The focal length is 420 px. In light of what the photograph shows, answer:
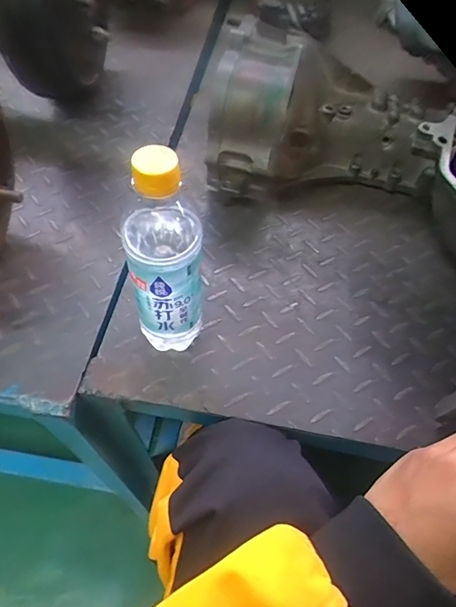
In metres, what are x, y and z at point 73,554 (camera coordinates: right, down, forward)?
(-0.327, 0.533, 0.897)

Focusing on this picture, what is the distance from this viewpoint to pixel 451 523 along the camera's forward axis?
0.23 meters

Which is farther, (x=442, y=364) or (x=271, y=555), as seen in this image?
(x=442, y=364)

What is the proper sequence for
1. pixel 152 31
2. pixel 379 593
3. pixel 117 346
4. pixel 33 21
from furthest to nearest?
pixel 152 31, pixel 33 21, pixel 117 346, pixel 379 593

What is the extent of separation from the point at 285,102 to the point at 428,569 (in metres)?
0.43

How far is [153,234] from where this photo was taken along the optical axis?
0.32m

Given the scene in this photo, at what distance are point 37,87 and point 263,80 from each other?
1.047 ft

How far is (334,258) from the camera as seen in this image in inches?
19.97

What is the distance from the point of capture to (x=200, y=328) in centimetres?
43.6

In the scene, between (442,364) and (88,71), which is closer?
(442,364)

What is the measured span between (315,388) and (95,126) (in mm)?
491

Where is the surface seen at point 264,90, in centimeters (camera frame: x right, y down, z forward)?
(3.9, -22.4, 44.5)

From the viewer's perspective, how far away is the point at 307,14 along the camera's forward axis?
749 millimetres

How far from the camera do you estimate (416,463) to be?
0.26 meters

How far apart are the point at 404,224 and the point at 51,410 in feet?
1.52

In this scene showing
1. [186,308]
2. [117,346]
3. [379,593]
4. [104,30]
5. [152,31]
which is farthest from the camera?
[152,31]

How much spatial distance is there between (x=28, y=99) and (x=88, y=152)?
171 mm

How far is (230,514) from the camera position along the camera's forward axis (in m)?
0.29

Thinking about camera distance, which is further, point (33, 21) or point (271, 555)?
point (33, 21)

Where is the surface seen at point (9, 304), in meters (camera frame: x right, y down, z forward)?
(-0.231, 0.001, 0.448)

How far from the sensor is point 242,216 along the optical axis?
535 millimetres

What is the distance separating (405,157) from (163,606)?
53.5 centimetres

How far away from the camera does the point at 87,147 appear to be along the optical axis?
594mm
